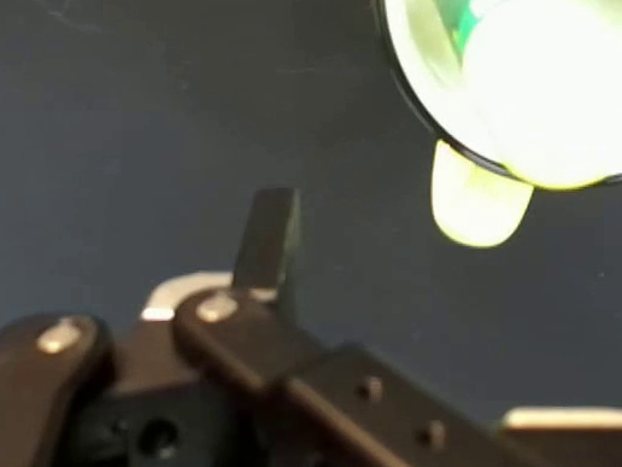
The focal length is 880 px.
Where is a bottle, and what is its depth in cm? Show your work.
Pixel: (546, 64)
Endpoints: (464, 87), (607, 25)
Apparent span = √((607 − 464)² + (87 − 25)²) = 156 px
Physical span ≈ 3.0 cm
Depth = focal length × physical span / apparent span = 880 × 3.0 / 156 = 16.9 cm
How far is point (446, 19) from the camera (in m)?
0.204
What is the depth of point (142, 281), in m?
0.302
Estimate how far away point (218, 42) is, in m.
0.274
